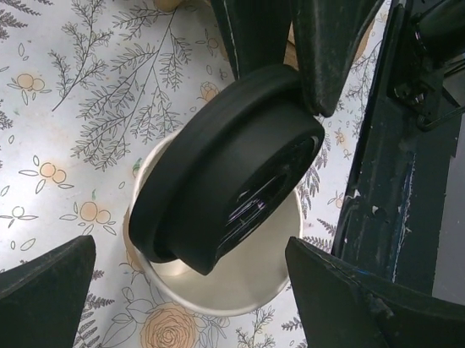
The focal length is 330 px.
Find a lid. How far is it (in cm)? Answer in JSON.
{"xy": [237, 160], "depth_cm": 9.3}
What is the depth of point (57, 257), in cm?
11.4
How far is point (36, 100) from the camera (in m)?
0.215
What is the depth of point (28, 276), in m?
0.095
